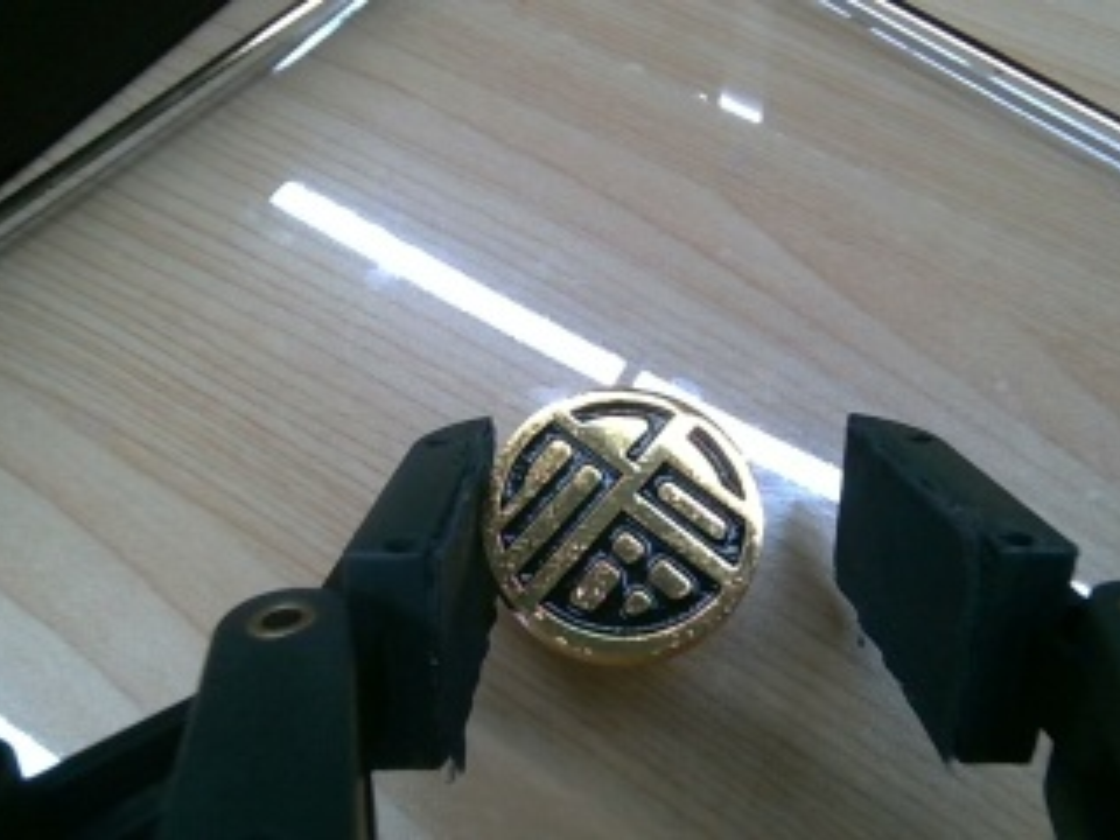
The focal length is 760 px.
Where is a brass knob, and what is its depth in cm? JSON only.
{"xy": [624, 516], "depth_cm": 8.7}
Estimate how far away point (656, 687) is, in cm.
10.9
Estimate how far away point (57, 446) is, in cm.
12.4
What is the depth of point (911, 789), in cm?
10.4
